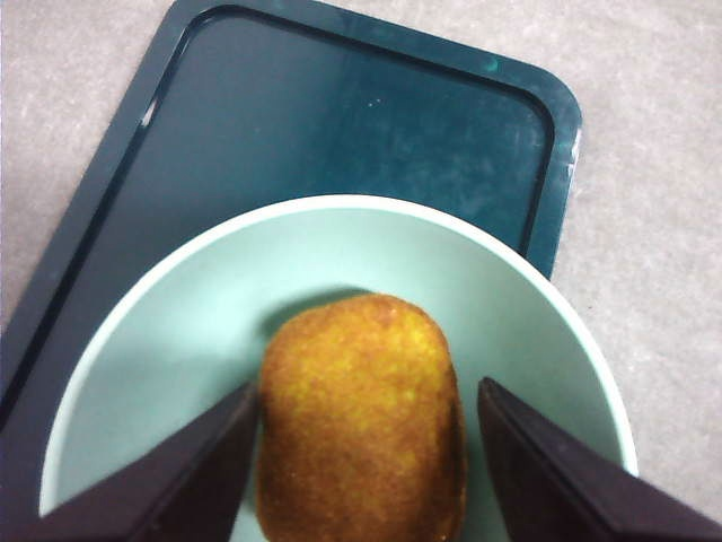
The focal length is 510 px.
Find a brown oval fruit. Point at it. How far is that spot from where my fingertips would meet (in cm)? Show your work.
Where the fingertips would meet: at (373, 394), depth ≈ 12.3 cm
Brown oval fruit: at (362, 430), depth ≈ 11.7 cm
Forward = object depth - fingertip depth = 11.7 - 12.3 = -0.6 cm
Right of the fingertips ≈ -0.3 cm
Down from the fingertips ≈ 0.7 cm
Distance = √(forward² + right² + down²) = √((-0.6)² + (-0.3)² + 0.7²) = 1.0 cm
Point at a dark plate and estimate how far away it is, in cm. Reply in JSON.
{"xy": [339, 124], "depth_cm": 19.5}
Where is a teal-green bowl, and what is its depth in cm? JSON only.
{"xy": [181, 326], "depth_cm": 12.7}
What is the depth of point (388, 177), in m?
0.19
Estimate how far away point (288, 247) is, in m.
0.13
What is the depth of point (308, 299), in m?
0.15
